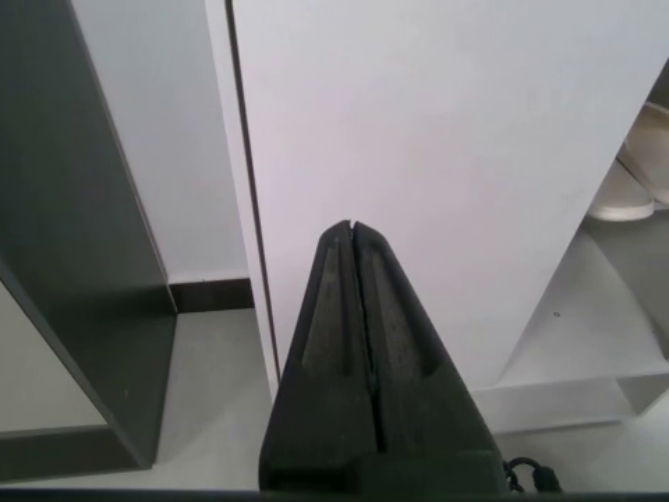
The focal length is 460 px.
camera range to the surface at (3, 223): 13.1 inches
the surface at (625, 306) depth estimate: 25.8 inches
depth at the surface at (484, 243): 14.4 inches
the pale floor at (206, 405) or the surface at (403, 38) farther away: the pale floor at (206, 405)
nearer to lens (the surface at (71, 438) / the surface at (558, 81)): the surface at (558, 81)
